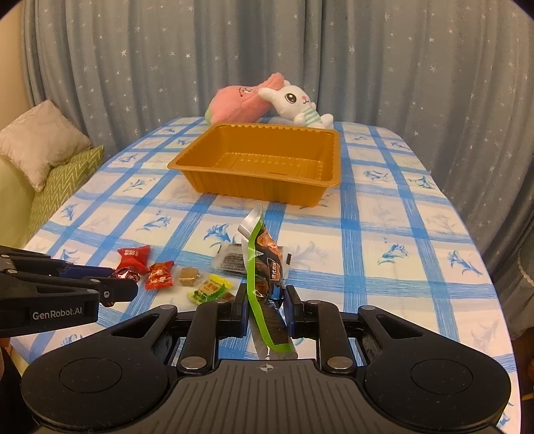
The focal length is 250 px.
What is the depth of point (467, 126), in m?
0.698
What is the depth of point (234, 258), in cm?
28.0
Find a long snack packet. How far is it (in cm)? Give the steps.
Position in the image: (262, 255)
Opposite edges: (246, 282), (282, 277)
Size in the image = sqrt((282 - 246)**2 + (282 - 277)**2) = 36 px
Real size ~ 2.0 cm
Depth = focal length * real size / size in the image = 250 * 2.0 / 36 = 13.9 cm
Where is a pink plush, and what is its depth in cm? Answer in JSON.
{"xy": [232, 103], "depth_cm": 57.8}
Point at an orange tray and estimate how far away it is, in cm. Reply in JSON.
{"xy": [264, 162], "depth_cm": 49.7}
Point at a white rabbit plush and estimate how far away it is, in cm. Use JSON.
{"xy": [292, 103], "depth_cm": 53.8}
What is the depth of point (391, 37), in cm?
55.9
